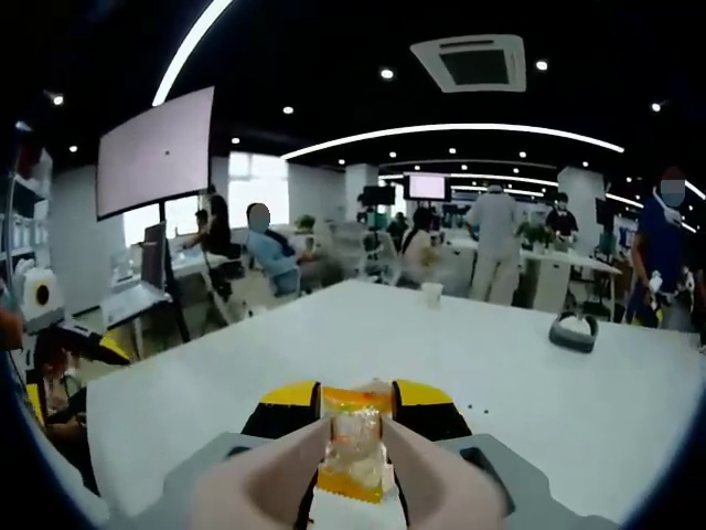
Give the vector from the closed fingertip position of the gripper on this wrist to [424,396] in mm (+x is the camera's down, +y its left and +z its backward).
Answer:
(-4, -16, 44)

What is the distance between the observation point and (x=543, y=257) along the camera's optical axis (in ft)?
6.18

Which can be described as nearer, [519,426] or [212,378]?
[519,426]

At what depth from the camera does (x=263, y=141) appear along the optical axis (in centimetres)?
417.8

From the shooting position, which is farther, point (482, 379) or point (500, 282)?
point (500, 282)

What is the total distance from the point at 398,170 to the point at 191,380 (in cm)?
632.0

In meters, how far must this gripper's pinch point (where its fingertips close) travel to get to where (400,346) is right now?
0.47

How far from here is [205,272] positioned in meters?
1.77

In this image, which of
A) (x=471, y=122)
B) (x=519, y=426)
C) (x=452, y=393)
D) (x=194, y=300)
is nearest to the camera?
(x=519, y=426)

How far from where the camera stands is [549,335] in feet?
1.66

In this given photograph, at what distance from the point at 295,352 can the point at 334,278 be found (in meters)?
1.60

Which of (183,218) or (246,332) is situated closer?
(246,332)

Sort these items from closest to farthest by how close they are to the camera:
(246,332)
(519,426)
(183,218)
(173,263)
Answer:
(519,426), (246,332), (173,263), (183,218)

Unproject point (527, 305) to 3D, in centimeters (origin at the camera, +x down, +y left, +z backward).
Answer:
(37.0, -197.1, -215.9)

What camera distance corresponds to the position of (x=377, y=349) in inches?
21.87

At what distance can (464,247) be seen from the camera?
2.34 metres

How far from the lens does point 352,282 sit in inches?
44.70

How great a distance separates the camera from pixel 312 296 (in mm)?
934

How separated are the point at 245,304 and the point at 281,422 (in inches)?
117.07

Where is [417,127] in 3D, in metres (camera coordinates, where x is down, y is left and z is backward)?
(-2.358, -0.976, -3.163)

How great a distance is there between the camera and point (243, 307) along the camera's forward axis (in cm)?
260.7

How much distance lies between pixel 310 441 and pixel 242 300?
10.246 ft

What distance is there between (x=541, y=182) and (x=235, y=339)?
685.7 centimetres

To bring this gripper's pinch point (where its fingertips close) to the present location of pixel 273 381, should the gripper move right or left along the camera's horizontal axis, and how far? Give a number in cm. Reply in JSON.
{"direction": "left", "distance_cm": 18.5}

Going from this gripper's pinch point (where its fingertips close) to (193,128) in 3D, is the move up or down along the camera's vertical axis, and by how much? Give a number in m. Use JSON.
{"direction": "up", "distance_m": 0.481}

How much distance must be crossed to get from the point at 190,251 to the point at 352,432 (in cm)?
295.4

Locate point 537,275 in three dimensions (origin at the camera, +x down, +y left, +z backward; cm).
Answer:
(2.4, -194.3, -196.7)
